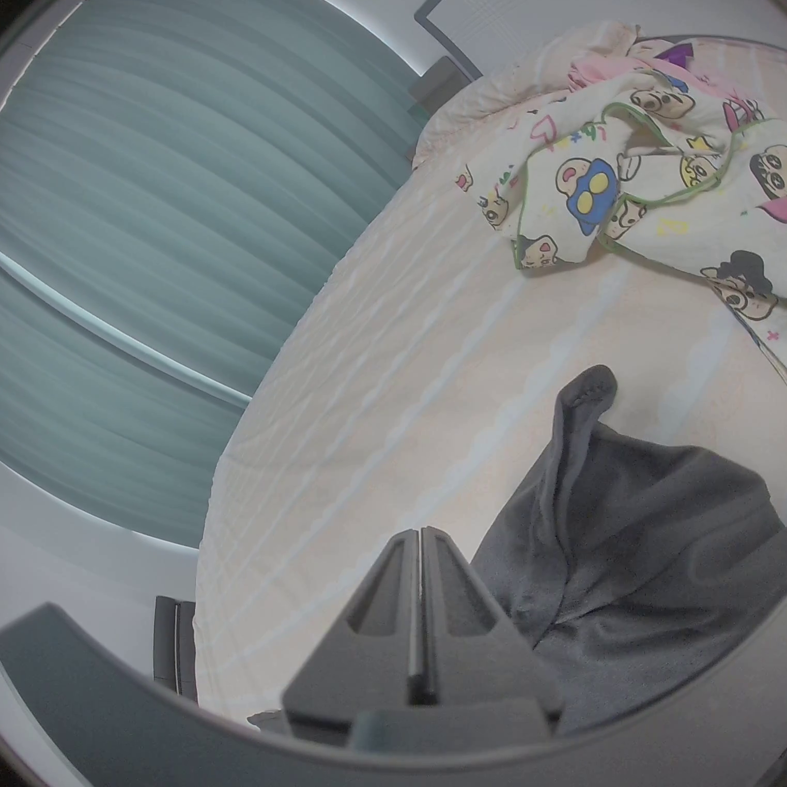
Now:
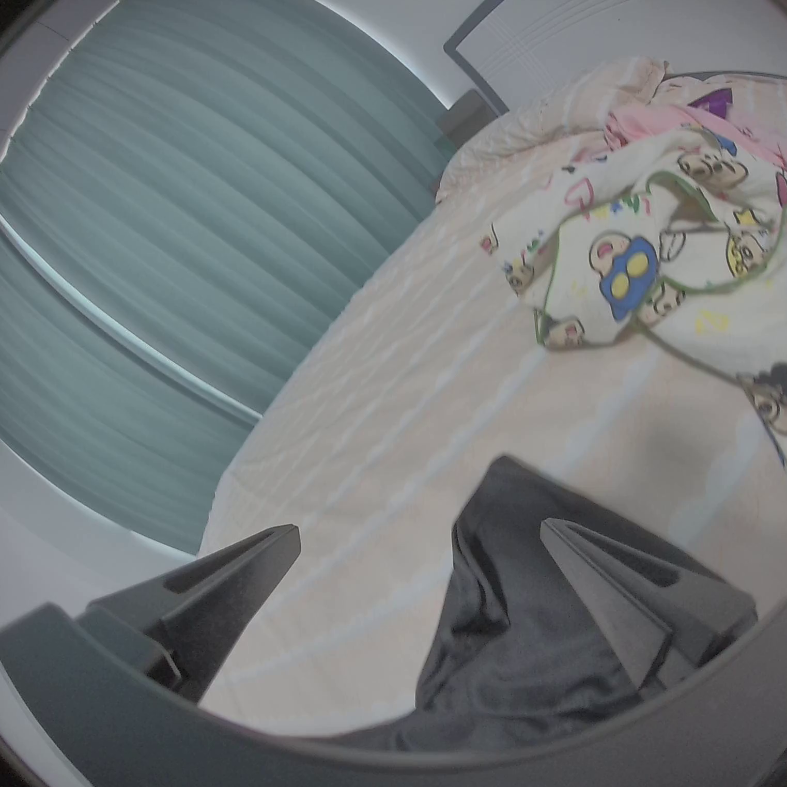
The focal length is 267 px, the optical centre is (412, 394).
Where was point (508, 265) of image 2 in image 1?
[483, 200]
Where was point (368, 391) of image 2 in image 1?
[358, 346]
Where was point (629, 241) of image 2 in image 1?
[589, 163]
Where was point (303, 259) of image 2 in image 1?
[282, 236]
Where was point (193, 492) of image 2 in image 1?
[193, 483]
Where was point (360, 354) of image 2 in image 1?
[347, 316]
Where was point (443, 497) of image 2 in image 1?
[438, 421]
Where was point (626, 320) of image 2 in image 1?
[594, 234]
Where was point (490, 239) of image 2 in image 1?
[465, 177]
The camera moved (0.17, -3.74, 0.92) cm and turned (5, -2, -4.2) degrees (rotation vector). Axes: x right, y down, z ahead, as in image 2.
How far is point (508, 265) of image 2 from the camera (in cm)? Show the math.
Match in image 1: (483, 200)
Lens distortion: too large to triangulate
Depth ≈ 18.4 cm
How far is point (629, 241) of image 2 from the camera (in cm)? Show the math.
Match in image 1: (589, 163)
Lens distortion: too large to triangulate
Depth ≈ 11.3 cm
